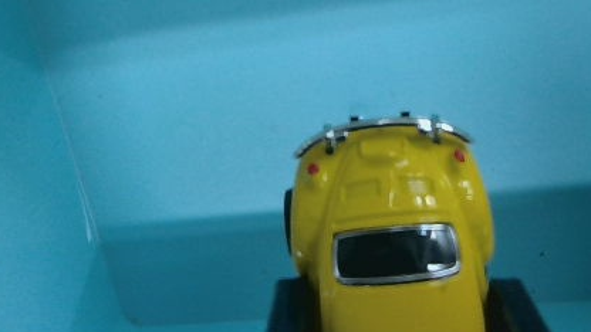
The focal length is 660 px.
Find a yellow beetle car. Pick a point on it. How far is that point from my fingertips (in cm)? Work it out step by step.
Where the fingertips would meet: pixel (399, 321), depth ≈ 16.0 cm
Yellow beetle car: pixel (389, 214), depth ≈ 14.0 cm
Forward = object depth - fingertip depth = 14.0 - 16.0 = -2.0 cm
Right of the fingertips ≈ -0.3 cm
Down from the fingertips ≈ -3.0 cm
Total distance = √(forward² + right² + down²) = √((-2.0)² + (-0.3)² + (-3.0)²) = 3.6 cm
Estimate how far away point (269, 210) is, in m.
0.325
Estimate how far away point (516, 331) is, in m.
0.133
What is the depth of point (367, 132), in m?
0.154
